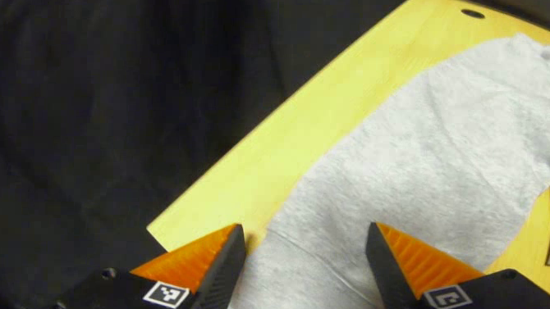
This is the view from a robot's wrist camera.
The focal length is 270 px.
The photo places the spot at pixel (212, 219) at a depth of 18 centimeters.
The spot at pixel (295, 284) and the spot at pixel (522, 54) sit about 41 centimeters from each other.
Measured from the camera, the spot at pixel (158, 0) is 31 centimeters away.
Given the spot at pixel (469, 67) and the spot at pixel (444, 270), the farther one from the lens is the spot at pixel (469, 67).
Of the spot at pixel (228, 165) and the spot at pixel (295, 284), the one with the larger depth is the spot at pixel (228, 165).
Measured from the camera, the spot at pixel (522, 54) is 21 centimeters away.
